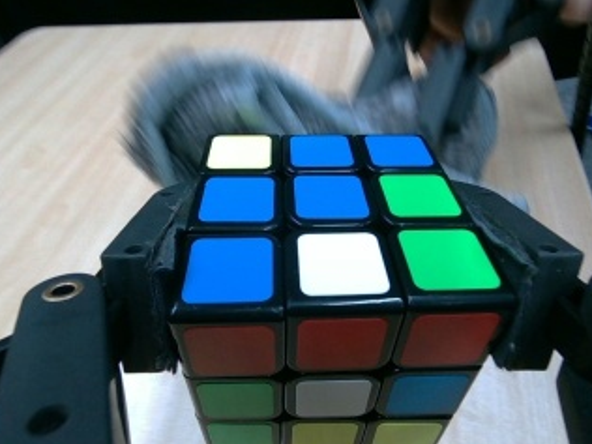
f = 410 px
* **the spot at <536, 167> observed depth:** 27.3 cm
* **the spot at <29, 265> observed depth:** 26.5 cm
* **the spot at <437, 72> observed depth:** 12.8 cm
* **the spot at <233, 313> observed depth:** 6.7 cm
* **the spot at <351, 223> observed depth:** 8.1 cm
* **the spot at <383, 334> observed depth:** 7.1 cm
